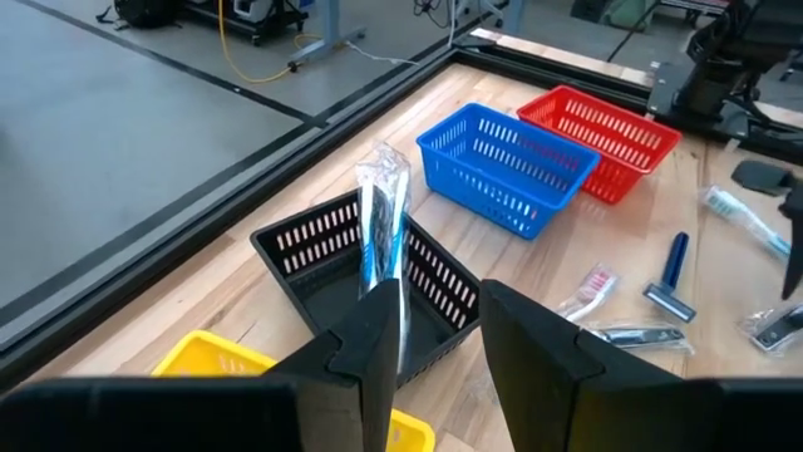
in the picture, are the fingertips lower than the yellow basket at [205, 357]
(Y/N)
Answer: N.
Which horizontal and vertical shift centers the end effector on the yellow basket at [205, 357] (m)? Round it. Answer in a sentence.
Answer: Adjust 0.13 meters left and 0.10 meters down.
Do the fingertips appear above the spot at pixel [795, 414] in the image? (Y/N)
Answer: Y.
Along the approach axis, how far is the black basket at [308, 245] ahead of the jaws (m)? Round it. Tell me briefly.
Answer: 0.21 meters in the pointing direction.
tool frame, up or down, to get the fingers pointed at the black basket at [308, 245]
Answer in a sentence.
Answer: Move the gripper down.
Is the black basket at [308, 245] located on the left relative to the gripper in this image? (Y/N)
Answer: Y
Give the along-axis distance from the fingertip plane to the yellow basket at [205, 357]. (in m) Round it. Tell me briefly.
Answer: Close to 0.10 meters.
